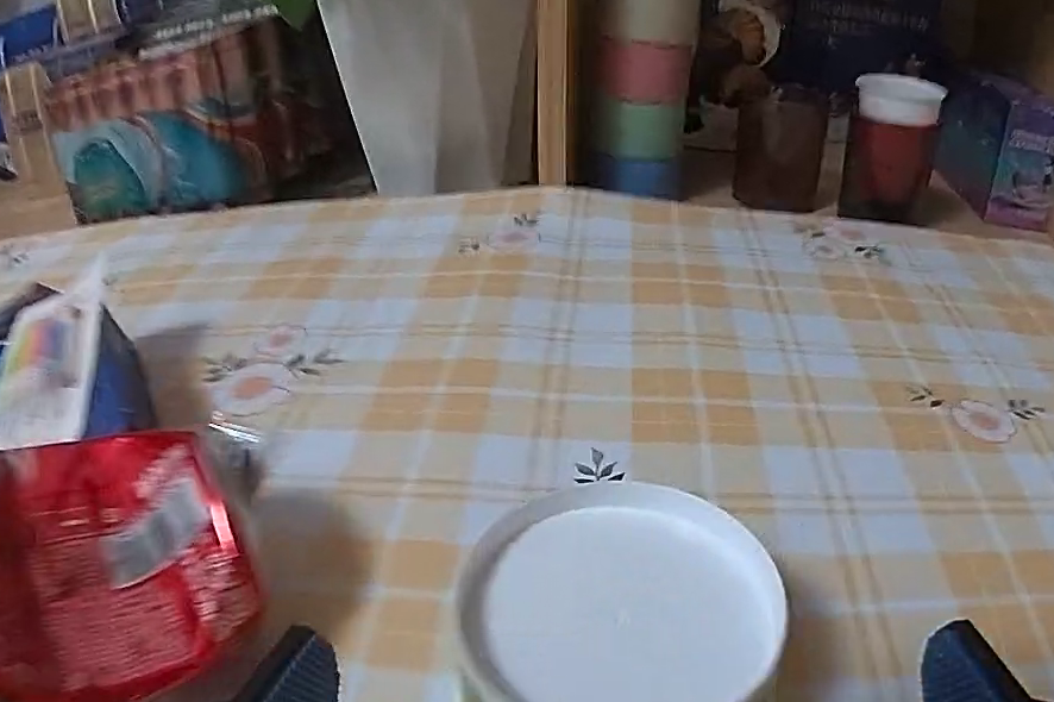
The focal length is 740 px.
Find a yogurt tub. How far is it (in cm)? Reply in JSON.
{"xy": [621, 620], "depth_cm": 15.3}
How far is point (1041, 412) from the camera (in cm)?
30.3
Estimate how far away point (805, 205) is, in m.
0.526
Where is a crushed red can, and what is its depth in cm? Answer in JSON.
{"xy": [93, 571], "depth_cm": 15.3}
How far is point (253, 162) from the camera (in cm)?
47.9
